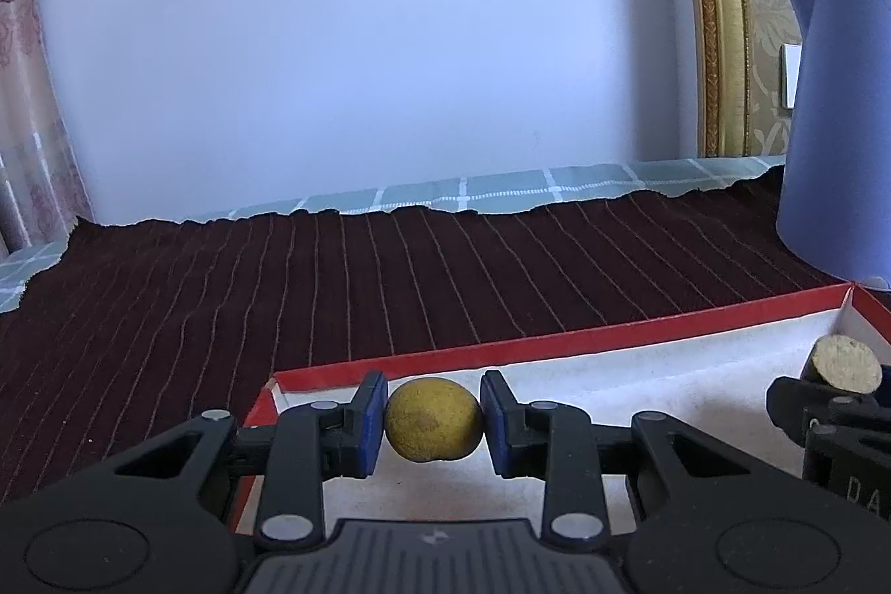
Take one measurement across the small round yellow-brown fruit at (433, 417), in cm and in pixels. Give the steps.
Real span ≈ 2.4 cm
Edge pixels: (433, 377), (433, 461)
Apparent span = 461 − 377 = 84 px
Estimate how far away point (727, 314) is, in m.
0.208
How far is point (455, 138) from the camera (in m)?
0.751
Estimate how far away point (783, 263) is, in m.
0.293
